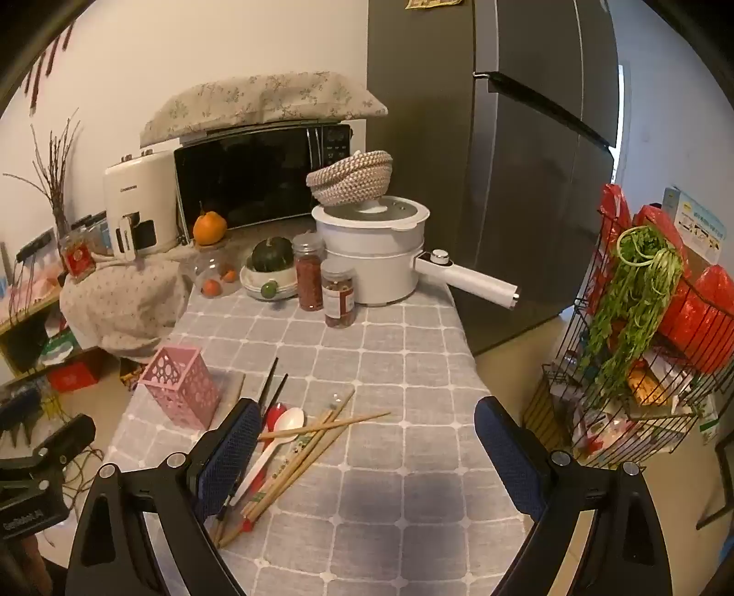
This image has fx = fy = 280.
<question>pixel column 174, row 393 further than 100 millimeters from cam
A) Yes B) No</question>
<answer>A</answer>
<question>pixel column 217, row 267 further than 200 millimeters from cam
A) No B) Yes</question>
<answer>B</answer>
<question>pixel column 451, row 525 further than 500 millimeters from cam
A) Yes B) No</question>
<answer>B</answer>
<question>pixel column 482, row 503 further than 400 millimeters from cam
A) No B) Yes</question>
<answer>A</answer>
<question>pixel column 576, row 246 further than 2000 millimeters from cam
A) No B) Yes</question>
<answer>A</answer>
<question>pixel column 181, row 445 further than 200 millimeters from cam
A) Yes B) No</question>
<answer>A</answer>
